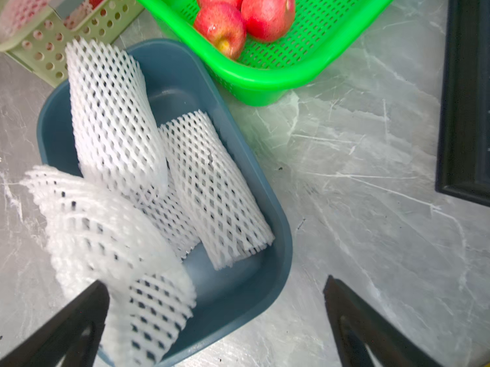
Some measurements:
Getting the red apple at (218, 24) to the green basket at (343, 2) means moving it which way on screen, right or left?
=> right
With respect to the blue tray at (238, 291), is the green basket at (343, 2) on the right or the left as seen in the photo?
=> right
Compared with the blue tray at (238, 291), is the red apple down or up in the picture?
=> up
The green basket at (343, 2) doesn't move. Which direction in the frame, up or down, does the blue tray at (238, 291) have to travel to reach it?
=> up
